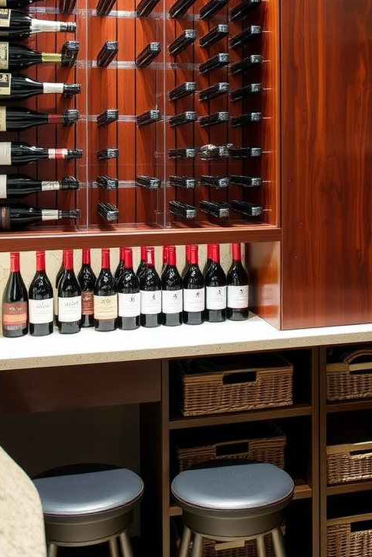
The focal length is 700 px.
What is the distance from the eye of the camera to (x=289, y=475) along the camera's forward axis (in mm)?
2302

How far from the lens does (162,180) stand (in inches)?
94.9

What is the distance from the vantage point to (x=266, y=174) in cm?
237

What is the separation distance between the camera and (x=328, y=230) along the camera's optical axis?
7.64 ft

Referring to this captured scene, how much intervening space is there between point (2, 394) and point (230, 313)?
0.82 meters

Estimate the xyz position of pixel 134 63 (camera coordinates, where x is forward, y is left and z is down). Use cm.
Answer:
(243, 19, -77)

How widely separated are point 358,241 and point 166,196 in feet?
2.26

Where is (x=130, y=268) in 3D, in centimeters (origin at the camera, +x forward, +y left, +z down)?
(236, 19, -4)

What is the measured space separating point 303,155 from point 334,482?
3.54ft

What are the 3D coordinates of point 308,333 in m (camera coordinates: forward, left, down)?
(2.29, -0.40, 0.17)

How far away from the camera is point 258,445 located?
2357mm

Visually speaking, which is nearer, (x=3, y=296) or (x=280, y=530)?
(x=280, y=530)

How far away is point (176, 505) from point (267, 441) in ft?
1.19

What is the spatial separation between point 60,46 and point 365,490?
192 centimetres

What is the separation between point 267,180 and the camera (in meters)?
2.36

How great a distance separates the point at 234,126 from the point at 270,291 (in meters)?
0.64

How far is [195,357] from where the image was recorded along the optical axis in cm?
242

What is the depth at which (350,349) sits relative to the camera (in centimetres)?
243

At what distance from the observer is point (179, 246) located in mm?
2677

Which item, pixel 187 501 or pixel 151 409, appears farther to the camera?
pixel 151 409

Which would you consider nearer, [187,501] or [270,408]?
[187,501]
